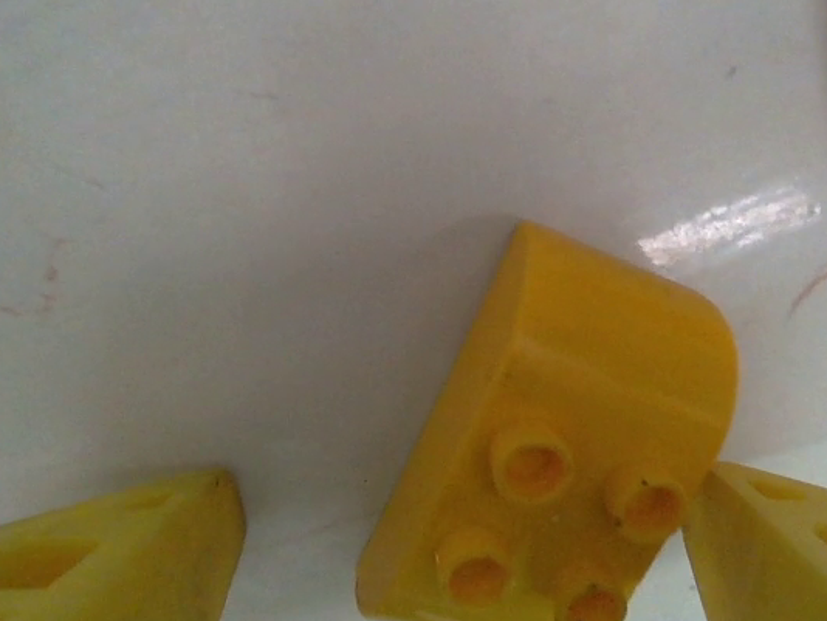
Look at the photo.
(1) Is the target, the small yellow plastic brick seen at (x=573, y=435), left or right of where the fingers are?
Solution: right
